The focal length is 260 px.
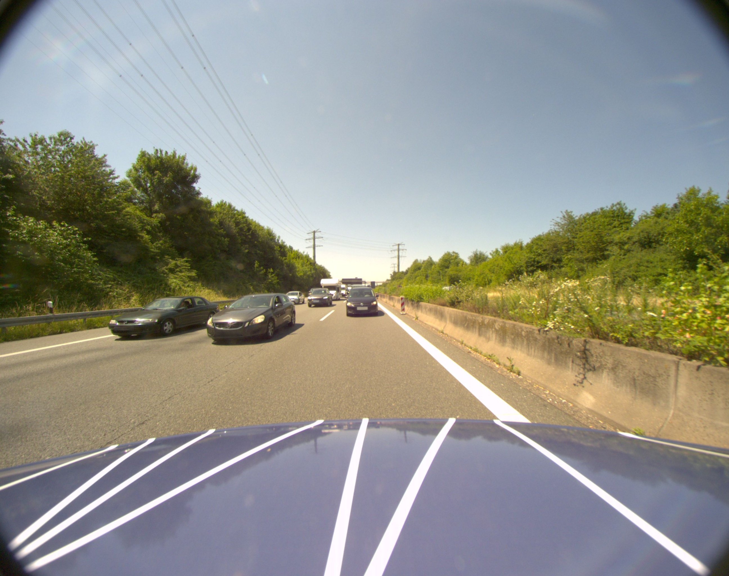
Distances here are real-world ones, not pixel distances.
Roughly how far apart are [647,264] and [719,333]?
30473 mm

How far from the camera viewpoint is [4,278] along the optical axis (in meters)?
13.7

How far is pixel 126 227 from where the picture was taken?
22.9 metres

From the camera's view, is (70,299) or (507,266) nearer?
(70,299)

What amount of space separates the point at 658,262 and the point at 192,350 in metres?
33.4

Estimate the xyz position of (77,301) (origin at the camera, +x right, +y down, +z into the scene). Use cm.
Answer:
(-1640, 60, 1455)

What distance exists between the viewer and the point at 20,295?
41.0 feet

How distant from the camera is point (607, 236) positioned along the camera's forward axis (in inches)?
1132

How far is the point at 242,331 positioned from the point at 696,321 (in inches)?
322

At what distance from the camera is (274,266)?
54.2m

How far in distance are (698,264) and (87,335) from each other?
124ft

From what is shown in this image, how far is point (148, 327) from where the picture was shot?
28.5 feet

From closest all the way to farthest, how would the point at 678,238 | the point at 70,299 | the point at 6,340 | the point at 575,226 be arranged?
the point at 6,340 < the point at 70,299 < the point at 678,238 < the point at 575,226

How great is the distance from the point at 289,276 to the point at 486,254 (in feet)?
181

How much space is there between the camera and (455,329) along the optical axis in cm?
740

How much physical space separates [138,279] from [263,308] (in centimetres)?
1733

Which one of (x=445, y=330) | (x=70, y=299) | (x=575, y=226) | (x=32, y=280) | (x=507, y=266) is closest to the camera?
(x=445, y=330)

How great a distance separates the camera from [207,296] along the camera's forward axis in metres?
25.7

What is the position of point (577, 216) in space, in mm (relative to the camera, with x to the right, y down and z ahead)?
(29040, -10173, 35082)

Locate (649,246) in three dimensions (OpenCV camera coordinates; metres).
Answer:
(27.13, -4.21, 24.47)

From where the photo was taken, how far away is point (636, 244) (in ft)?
83.6

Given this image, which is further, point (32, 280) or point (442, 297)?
point (32, 280)

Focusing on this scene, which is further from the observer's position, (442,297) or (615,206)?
(615,206)
